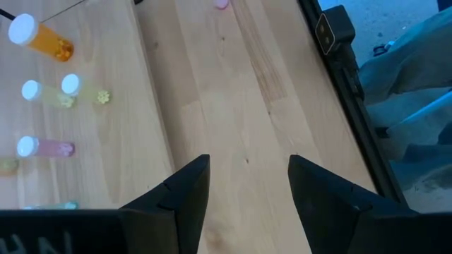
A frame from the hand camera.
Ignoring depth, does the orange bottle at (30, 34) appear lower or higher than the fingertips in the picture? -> Higher
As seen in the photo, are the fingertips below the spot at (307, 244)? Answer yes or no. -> No
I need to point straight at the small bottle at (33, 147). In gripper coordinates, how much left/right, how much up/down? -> 25.9 cm to the left, 6.5 cm down
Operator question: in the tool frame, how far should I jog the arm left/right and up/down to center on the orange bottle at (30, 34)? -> 28.7 cm to the left, 7.1 cm up
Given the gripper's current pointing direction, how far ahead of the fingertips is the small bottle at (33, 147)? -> 16.6 cm
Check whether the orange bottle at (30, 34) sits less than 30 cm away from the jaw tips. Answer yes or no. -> No
